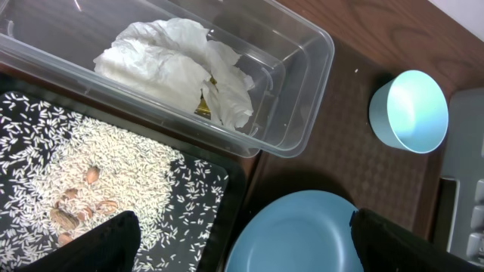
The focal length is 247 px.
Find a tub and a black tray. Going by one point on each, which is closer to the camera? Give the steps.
Tub: at (303, 83), depth: about 27.0 cm
Black tray: at (223, 177), depth: about 29.7 cm
Comparison: 27.0 < 29.7
Closer: tub
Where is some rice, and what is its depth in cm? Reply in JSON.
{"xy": [114, 166], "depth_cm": 26.1}
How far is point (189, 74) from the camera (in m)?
0.227
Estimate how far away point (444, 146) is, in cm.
41.7
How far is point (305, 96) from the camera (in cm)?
25.5
